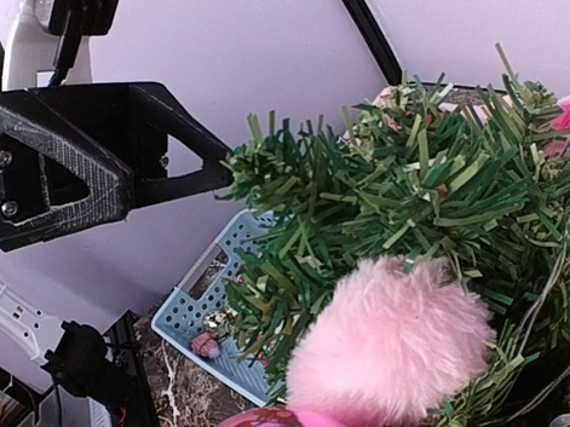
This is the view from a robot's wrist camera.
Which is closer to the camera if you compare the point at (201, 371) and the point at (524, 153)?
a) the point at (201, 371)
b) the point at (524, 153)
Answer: b
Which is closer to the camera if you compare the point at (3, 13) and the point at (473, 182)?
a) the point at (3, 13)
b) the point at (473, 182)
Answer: b
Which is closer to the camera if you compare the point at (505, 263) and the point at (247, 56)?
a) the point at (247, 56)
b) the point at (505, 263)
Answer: b
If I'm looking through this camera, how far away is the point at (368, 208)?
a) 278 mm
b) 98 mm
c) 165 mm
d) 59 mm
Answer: b
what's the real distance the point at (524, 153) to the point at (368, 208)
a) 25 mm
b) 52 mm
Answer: b
